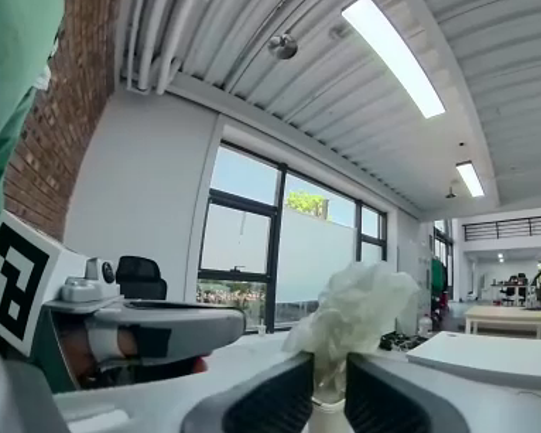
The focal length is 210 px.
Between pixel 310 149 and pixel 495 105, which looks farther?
pixel 310 149

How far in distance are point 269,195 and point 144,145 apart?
152.8cm

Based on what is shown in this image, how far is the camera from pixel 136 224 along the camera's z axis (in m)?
1.786

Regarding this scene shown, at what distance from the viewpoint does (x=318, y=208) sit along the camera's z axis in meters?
3.290

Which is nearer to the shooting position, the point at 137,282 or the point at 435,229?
the point at 137,282

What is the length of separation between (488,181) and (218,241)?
392.2 centimetres

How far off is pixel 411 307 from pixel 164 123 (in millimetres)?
4489

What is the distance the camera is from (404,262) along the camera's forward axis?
3.472 meters

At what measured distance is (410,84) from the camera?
127.7 centimetres

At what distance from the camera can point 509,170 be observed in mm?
2020

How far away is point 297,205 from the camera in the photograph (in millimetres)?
3075

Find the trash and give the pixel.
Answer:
[355, 295]

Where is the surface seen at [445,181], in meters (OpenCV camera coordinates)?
(3.016, -0.735, 2.961)

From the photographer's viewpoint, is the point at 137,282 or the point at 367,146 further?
the point at 367,146

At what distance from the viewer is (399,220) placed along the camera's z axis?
12.885 ft

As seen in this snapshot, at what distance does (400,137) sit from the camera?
2.345 meters

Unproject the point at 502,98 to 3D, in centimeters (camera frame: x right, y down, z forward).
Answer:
(212.0, -131.6, 121.0)

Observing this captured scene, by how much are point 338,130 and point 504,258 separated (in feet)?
17.351
